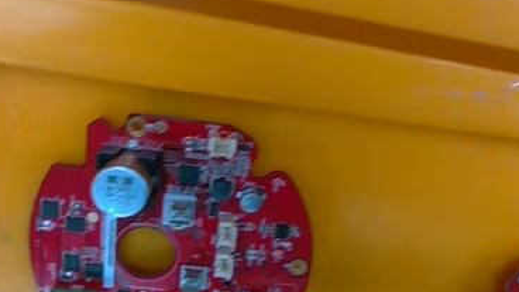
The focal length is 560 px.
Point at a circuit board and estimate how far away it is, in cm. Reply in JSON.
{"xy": [243, 256], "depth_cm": 18.2}
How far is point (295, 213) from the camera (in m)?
0.179
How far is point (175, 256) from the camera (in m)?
0.182
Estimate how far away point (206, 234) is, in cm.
17.9
